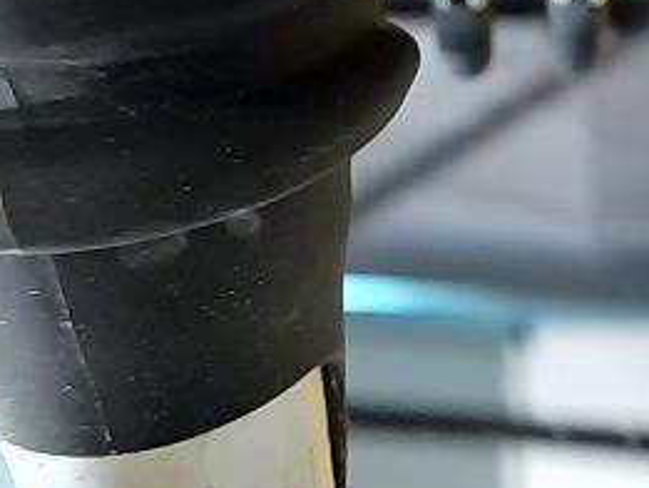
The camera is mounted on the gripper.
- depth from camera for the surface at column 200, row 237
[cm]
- Approximately 6.7 cm
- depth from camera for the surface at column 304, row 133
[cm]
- Approximately 6.2 cm
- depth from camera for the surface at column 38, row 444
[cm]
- Approximately 8.2 cm
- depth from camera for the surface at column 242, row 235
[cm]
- Approximately 6.8 cm
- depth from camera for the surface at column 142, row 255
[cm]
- Approximately 6.7 cm
